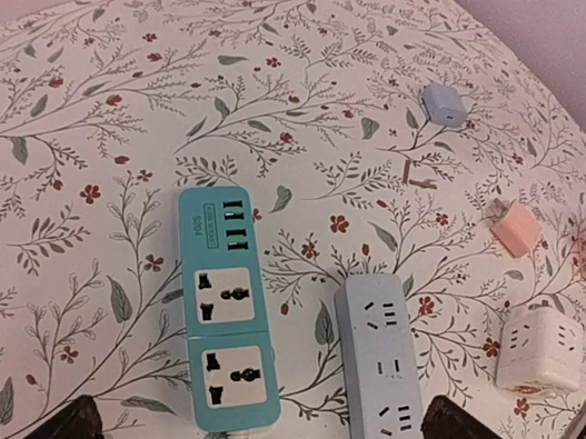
Q: The teal power strip at pixel [236, 391] is the target. Which way does the grey-blue power strip at pixel [371, 313] have to move in the image to reach it, right or left?
A: left
Q: In comparison with the teal power strip at pixel [236, 391], is the white adapter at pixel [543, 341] positioned left or right in the photo?
A: right
Q: Would a 5cm forward shift leave the gripper's fingertips beyond the teal power strip at pixel [236, 391]? (yes/no)
A: no
